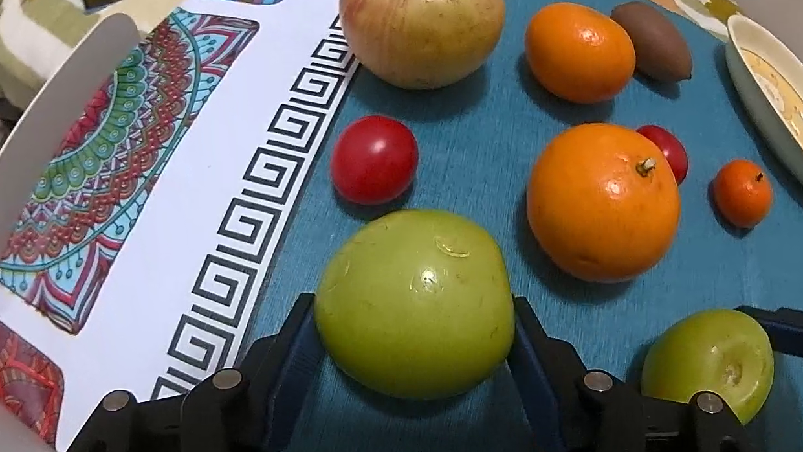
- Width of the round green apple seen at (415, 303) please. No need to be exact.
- I'd estimate 5 cm.
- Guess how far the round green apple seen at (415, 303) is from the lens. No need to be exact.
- Its depth is about 9 cm.
